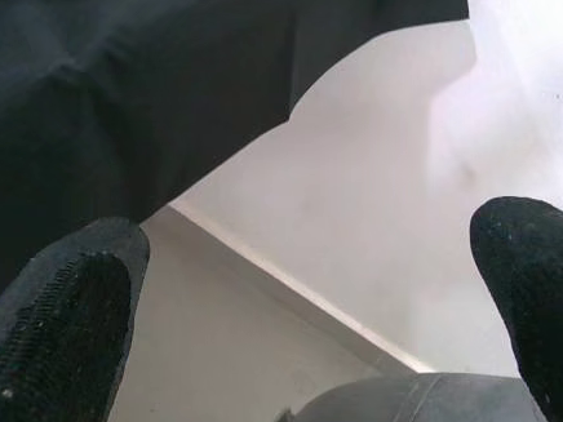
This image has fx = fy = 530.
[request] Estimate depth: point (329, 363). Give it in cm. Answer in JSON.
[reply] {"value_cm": 95.5}
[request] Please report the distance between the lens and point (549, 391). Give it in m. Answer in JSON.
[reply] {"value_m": 0.081}
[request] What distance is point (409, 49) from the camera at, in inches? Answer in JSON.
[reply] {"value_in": 21.9}
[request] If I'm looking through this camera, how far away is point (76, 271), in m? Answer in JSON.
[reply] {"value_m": 0.073}
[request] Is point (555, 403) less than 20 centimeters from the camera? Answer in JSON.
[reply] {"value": true}
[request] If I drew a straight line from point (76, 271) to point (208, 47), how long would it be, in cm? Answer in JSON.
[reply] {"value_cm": 21.0}
